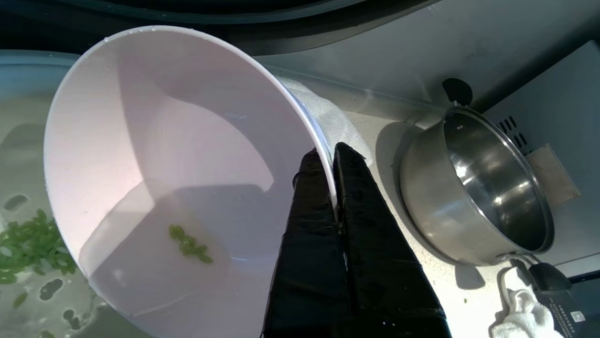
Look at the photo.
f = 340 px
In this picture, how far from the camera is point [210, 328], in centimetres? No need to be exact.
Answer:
16 cm
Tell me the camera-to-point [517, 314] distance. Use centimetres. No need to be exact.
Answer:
55 cm
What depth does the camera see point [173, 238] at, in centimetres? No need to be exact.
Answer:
19 cm
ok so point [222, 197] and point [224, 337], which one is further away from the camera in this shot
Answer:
point [222, 197]
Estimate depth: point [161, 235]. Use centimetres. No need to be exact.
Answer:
19 cm
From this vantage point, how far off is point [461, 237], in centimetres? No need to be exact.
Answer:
50 cm
